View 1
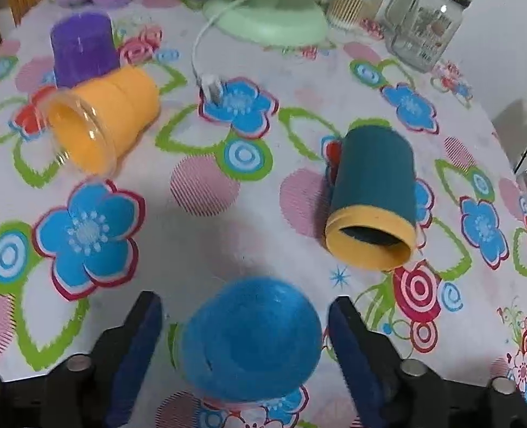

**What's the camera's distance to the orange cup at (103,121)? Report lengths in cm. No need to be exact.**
19cm

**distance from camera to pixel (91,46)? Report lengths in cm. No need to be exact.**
21cm

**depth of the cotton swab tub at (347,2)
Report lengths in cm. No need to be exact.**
40cm

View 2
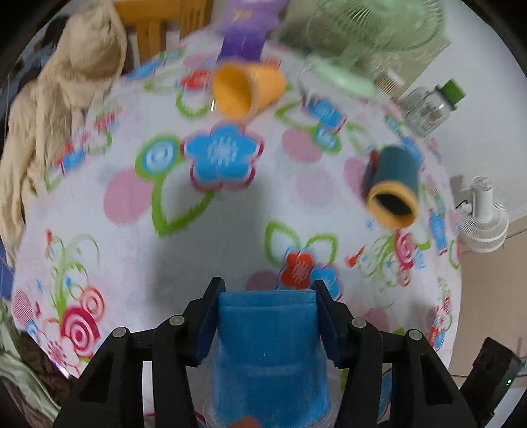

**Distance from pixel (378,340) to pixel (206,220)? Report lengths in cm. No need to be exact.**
16cm

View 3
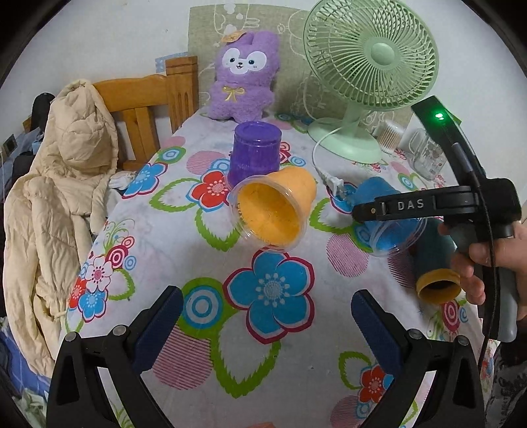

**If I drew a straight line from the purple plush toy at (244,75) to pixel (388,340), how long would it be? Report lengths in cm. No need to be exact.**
43cm

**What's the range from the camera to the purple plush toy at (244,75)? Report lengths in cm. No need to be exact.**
30cm

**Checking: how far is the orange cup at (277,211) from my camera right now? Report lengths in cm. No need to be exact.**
23cm

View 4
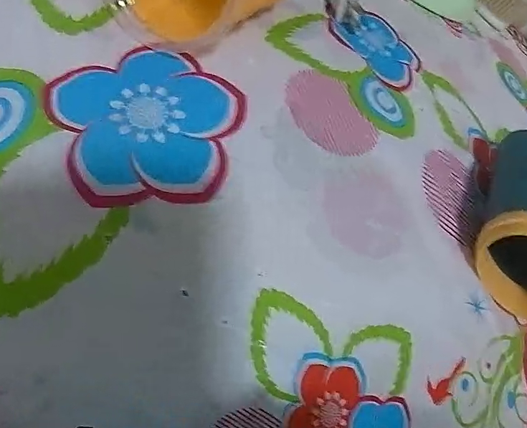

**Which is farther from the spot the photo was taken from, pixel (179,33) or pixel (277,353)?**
pixel (179,33)

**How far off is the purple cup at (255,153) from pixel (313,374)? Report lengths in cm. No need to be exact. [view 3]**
22cm

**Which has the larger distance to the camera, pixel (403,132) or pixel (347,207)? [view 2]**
pixel (403,132)

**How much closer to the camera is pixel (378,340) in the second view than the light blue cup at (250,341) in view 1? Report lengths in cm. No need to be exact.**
7cm

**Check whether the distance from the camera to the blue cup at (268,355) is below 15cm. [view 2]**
yes

